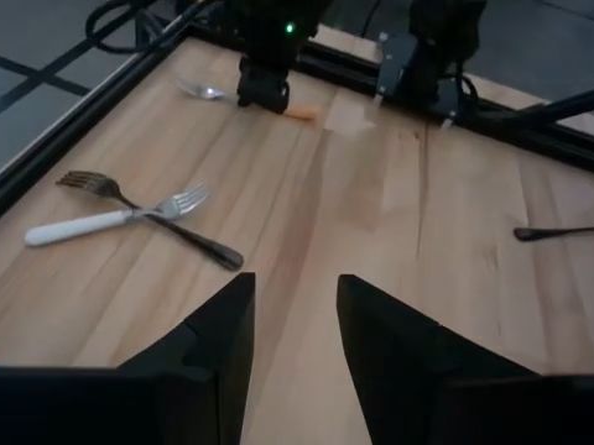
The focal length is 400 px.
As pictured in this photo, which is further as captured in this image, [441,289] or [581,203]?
[581,203]

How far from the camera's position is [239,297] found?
0.087m

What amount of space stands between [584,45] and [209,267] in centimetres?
417.8

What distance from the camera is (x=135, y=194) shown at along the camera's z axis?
39.5 centimetres

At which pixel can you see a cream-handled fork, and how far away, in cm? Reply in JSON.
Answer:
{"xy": [110, 216], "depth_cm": 36.1}

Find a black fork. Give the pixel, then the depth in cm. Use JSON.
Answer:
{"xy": [154, 220], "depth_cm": 38.0}

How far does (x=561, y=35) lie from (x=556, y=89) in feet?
3.464

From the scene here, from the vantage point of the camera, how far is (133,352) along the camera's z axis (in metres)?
0.297

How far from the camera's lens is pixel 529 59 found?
3.007 metres

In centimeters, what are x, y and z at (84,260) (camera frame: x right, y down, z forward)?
(-18.5, 3.3, 33.6)

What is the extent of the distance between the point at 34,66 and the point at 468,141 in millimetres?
2000

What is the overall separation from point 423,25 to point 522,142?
23.2 cm

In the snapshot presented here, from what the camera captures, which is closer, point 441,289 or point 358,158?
point 441,289

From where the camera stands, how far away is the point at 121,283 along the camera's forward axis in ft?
1.083

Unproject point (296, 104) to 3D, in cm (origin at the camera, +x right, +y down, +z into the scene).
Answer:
(-0.2, -16.4, 55.9)

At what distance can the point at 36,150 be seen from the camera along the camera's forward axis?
1.253 feet

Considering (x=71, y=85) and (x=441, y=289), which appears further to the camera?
(x=71, y=85)

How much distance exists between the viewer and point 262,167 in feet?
1.520

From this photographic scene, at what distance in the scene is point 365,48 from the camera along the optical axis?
0.713 metres
